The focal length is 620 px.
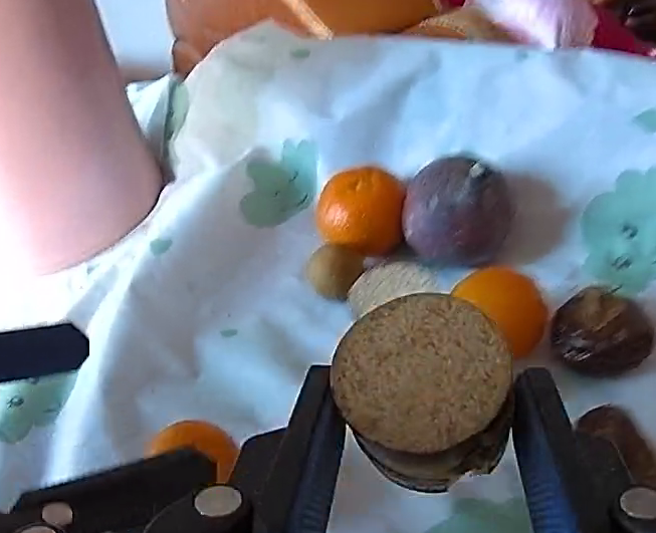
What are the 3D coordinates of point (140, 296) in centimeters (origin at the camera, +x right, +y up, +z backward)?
(-8.8, -1.5, -27.8)

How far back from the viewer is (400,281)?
23.7 centimetres

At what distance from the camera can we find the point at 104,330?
0.269m

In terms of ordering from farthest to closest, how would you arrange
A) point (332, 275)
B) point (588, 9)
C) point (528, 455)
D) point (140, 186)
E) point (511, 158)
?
point (588, 9) → point (140, 186) → point (511, 158) → point (332, 275) → point (528, 455)

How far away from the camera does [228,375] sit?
0.833 feet

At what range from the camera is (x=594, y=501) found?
7.6 centimetres

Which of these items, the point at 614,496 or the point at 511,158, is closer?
the point at 614,496

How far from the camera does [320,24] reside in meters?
1.090

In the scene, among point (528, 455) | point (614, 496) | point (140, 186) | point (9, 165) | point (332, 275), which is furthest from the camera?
point (140, 186)

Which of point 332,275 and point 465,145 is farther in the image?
point 465,145

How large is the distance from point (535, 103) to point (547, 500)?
24.7 centimetres

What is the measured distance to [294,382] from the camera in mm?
245

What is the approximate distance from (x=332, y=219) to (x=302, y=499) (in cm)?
21.5

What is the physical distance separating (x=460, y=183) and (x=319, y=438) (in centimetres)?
17.7

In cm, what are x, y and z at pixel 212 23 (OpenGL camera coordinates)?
(-32.9, 64.8, -156.4)

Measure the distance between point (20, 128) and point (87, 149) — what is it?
0.146ft

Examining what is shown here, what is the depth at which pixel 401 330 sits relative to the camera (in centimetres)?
11.5

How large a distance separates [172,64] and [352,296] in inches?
83.76

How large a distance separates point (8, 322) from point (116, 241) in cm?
8.6

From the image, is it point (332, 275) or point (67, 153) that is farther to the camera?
point (67, 153)

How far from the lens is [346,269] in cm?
27.1

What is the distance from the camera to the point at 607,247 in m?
0.261

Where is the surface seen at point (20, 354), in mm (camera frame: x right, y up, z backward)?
(-106, -31, -191)
